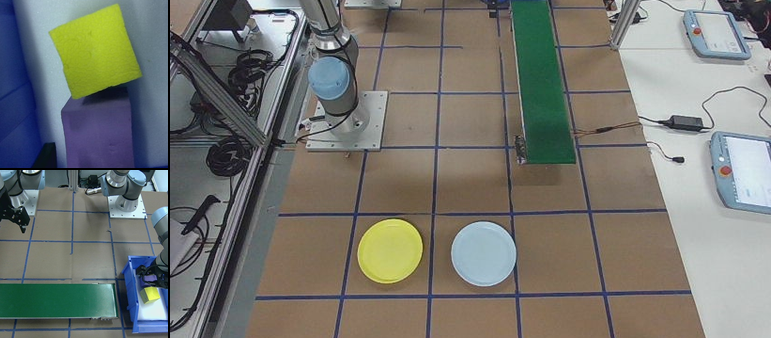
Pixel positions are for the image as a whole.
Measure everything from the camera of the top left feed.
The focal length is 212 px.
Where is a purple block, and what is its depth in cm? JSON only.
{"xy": [98, 137], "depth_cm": 17.6}
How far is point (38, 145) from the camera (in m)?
0.238
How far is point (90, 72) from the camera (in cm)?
16.4
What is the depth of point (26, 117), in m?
0.216
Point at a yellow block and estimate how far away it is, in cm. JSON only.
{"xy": [95, 56], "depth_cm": 16.2}
